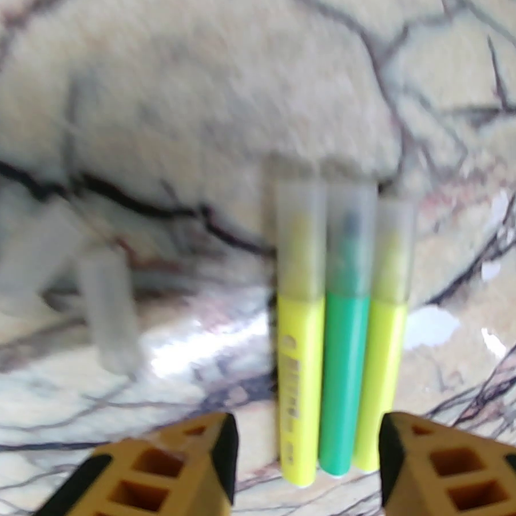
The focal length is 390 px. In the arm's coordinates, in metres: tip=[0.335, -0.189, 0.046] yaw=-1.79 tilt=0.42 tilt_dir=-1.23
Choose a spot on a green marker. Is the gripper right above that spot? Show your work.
Green marker: at (352, 203)
Where the gripper would land: (248, 346)
Error right in the picture ~ 0.031 m
Error up in the picture ~ 0.048 m
Picture right, in the arm's axes = (cos(yaw), sin(yaw)) = (cos(-1.79), sin(-1.79)) = (-0.217, -0.976)
Picture up, in the arm's axes = (-sin(yaw), cos(yaw)) = (0.976, -0.217)
Move = error right * picture right + error up * picture up = 0.031 * (-0.217, -0.976) + 0.048 * (0.976, -0.217) = (0.040, -0.041) m
Target = tip + move = (0.335, -0.189) + (0.040, -0.041) = (0.375, -0.230) m
Distance to move = sqrt(0.040**2 + (-0.041)**2) = 0.057 m
Lined up (within 0.02 m)? 0.057 >= 0.02, so no
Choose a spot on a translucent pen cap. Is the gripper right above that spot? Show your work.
Translucent pen cap: at (395, 215)
Where the gripper would land: (248, 346)
Error right in the picture ~ 0.048 m
Error up in the picture ~ 0.043 m
Picture right, in the arm's axes = (cos(yaw), sin(yaw)) = (cos(-1.79), sin(-1.79)) = (-0.217, -0.976)
Picture up, in the arm's axes = (-sin(yaw), cos(yaw)) = (0.976, -0.217)
Move = error right * picture right + error up * picture up = 0.048 * (-0.217, -0.976) + 0.043 * (0.976, -0.217) = (0.032, -0.056) m
Target = tip + move = (0.335, -0.189) + (0.032, -0.056) = (0.367, -0.245) m
Distance to move = sqrt(0.032**2 + (-0.056)**2) = 0.064 m
Lined up (within 0.02 m)? 0.064 >= 0.02, so no
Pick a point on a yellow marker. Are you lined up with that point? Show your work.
Yellow marker: at (301, 201)
Where the gripper would land: (248, 346)
Error right in the picture ~ 0.016 m
Error up in the picture ~ 0.050 m
Picture right, in the arm's axes = (cos(yaw), sin(yaw)) = (cos(-1.79), sin(-1.79)) = (-0.217, -0.976)
Picture up, in the arm's axes = (-sin(yaw), cos(yaw)) = (0.976, -0.217)
Move = error right * picture right + error up * picture up = 0.016 * (-0.217, -0.976) + 0.050 * (0.976, -0.217) = (0.045, -0.026) m
Target = tip + move = (0.335, -0.189) + (0.045, -0.026) = (0.380, -0.215) m
Distance to move = sqrt(0.045**2 + (-0.026)**2) = 0.052 m
Lined up (within 0.02 m)? 0.052 >= 0.02, so no
